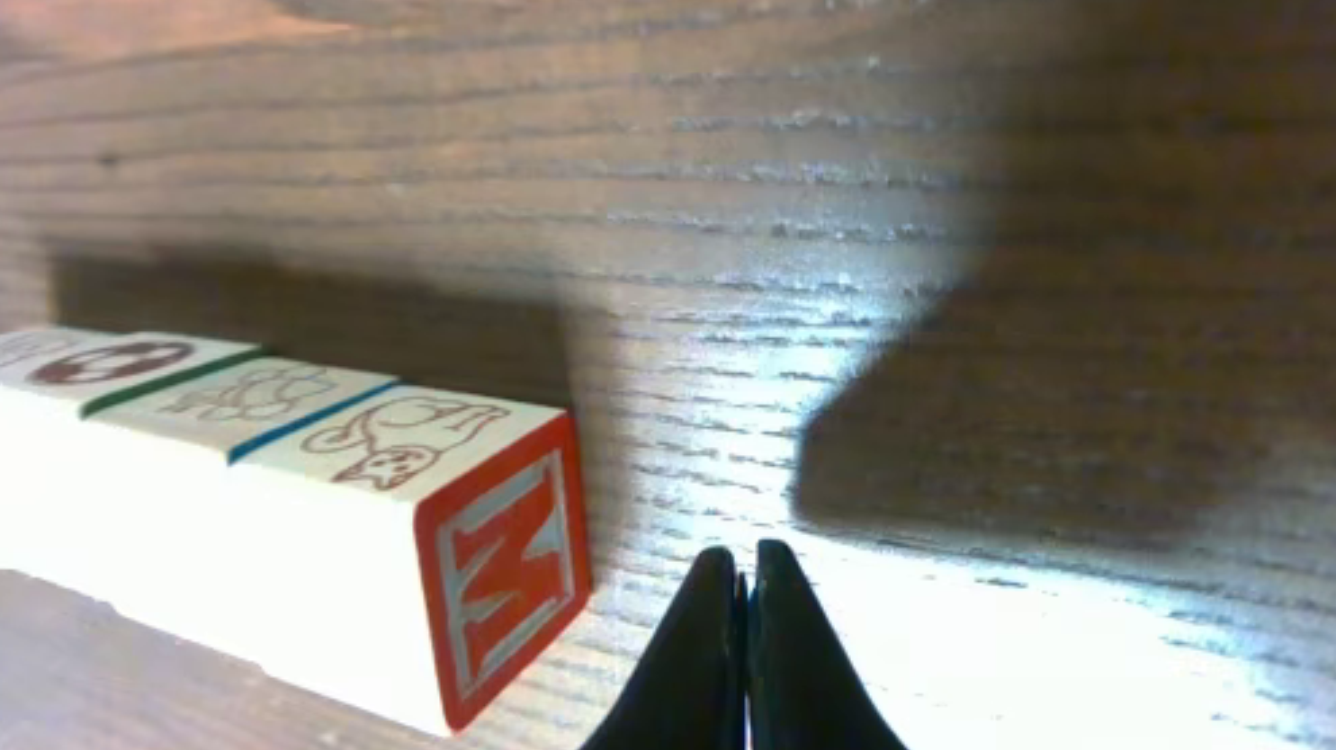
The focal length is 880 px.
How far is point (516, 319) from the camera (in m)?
0.116
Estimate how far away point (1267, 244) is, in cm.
7.7
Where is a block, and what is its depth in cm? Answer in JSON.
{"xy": [403, 608], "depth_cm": 9.5}
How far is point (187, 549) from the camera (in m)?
0.110
